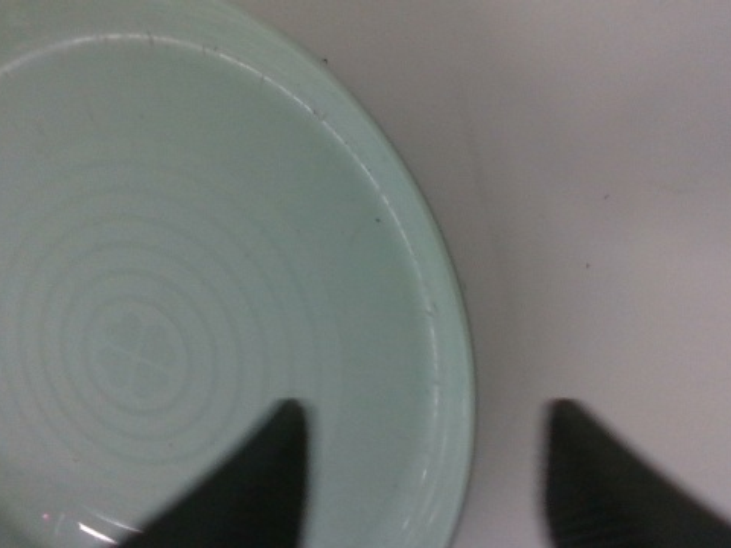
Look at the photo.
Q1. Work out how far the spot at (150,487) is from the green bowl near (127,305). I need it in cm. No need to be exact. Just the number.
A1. 5

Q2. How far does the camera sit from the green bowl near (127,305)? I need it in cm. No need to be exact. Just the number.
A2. 19

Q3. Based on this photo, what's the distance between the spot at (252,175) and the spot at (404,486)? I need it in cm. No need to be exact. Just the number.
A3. 9

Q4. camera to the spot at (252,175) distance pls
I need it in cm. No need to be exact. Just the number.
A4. 17

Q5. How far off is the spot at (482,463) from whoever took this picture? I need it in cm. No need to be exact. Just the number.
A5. 17

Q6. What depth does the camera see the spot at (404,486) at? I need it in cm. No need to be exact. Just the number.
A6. 17

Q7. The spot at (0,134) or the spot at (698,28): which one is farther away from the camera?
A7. spot at (0,134)

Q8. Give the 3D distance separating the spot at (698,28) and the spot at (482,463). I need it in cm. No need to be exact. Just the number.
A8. 11

